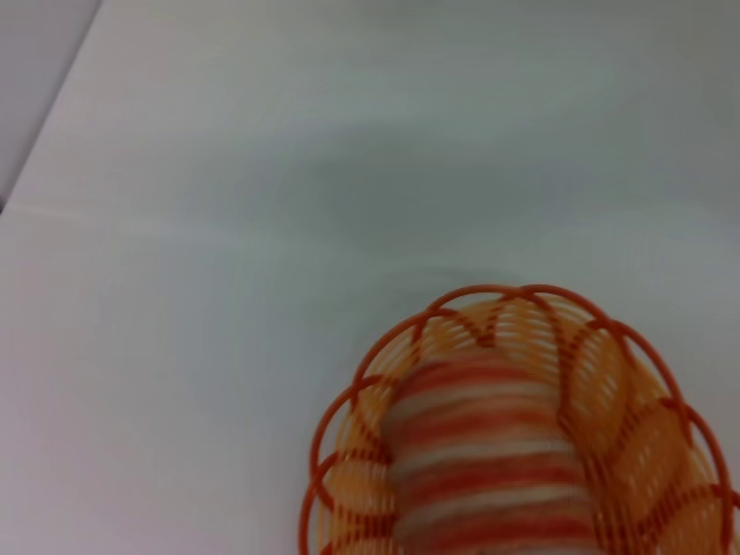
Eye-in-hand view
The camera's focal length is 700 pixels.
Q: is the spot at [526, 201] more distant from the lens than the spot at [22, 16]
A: no
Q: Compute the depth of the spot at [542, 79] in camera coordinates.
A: about 35.7 centimeters
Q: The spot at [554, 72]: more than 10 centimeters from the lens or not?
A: yes
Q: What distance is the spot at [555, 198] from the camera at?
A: about 32.3 centimeters
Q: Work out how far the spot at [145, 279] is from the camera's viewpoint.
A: about 35.0 centimeters
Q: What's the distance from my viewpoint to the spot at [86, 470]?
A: about 30.8 centimeters
